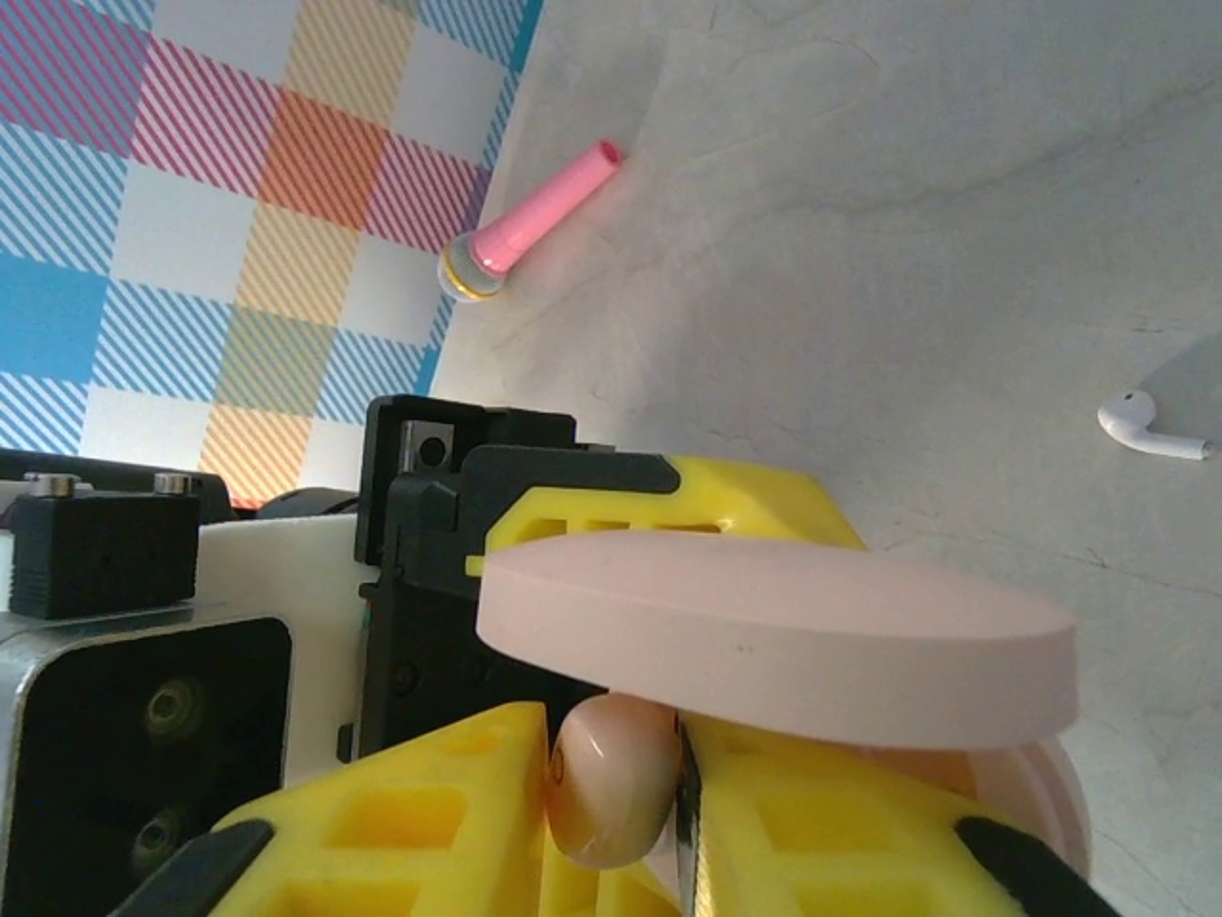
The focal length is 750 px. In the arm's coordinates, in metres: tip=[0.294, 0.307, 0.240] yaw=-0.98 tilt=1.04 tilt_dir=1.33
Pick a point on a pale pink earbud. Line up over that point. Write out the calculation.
Pale pink earbud: at (608, 797)
Spot straight below the gripper: (1153, 674)
Error right in the picture ≈ 0.009 m, ignoring height (the point only appears left of the landing spot because of the viewpoint)
Error up in the picture ≈ -0.004 m
Picture right, in the arm's axes = (cos(yaw), sin(yaw)) = (cos(-0.98), sin(-0.98)) = (0.557, -0.830)
Picture up, in the arm's axes = (-sin(yaw), cos(yaw)) = (0.830, 0.557)
Move = error right × picture right + error up × picture up = 0.009 × (0.557, -0.830) + (-0.004) × (0.830, 0.557) = (0.002, -0.010) m
New position = tip + move = (0.294, 0.307) + (0.002, -0.010) = (0.296, 0.297) m
Length of the move = √(0.002² + (-0.010)²) = 0.010 m
Lined up already (within 0.02 m)? 0.010 < 0.02, so yes
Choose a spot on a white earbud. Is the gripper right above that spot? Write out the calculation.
White earbud: at (1127, 415)
Spot straight below the gripper: (1153, 674)
Error right in the picture ≈ 0.007 m, ignoring height (the point only appears left of the landing spot because of the viewpoint)
Error up in the picture ≈ 0.083 m
Picture right, in the arm's axes = (cos(yaw), sin(yaw)) = (cos(-0.98), sin(-0.98)) = (0.557, -0.830)
Picture up, in the arm's axes = (-sin(yaw), cos(yaw)) = (0.830, 0.557)
Move = error right × picture right + error up × picture up = 0.007 × (0.557, -0.830) + 0.083 × (0.830, 0.557) = (0.073, 0.040) m
New position = tip + move = (0.294, 0.307) + (0.073, 0.040) = (0.367, 0.347) m
Length of the move = √(0.073² + 0.040²) = 0.083 m
Lined up (within 0.02 m)? 0.083 ≥ 0.02, so no
